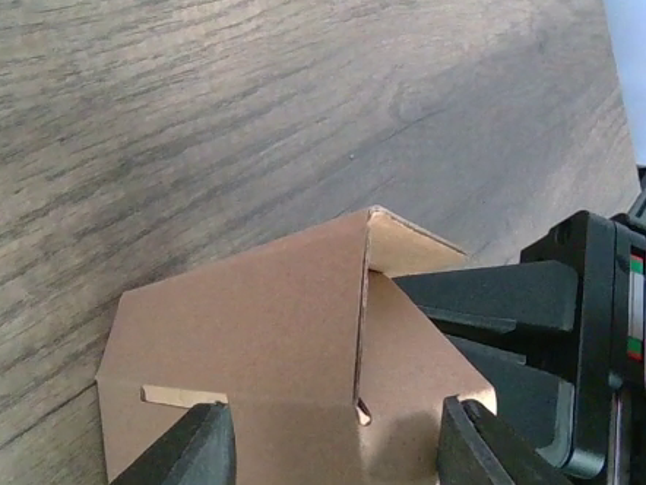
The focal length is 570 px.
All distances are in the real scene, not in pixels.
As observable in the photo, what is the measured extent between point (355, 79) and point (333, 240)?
0.642ft

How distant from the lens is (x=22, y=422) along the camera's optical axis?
17.7 centimetres

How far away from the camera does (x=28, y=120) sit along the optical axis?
0.591ft

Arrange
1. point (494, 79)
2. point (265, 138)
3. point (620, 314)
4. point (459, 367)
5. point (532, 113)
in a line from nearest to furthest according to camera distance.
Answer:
point (459, 367), point (620, 314), point (265, 138), point (494, 79), point (532, 113)

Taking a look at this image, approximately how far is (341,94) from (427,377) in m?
0.204

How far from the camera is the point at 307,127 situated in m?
0.264

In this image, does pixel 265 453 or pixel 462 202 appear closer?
pixel 265 453

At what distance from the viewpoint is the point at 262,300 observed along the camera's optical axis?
0.404ft

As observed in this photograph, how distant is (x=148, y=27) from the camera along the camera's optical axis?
8.26 inches

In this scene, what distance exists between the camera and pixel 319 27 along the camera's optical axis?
272 mm

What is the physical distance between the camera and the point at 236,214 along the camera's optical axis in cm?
23.5

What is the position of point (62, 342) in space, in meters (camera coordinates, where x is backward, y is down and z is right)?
(-0.186, 0.032, -0.084)

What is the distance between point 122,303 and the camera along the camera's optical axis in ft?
0.642

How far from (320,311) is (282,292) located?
15mm

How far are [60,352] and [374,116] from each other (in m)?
0.189

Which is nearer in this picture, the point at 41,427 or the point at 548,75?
the point at 41,427

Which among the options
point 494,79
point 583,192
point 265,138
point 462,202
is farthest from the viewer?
point 583,192

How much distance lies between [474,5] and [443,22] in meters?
0.043

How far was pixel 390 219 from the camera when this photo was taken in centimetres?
10.9

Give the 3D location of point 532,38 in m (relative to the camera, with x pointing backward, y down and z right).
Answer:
(-0.434, -0.158, 0.162)

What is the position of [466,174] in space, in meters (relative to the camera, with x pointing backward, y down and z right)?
(-0.361, -0.043, 0.091)

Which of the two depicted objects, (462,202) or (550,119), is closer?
(462,202)

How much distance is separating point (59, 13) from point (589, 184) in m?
0.455
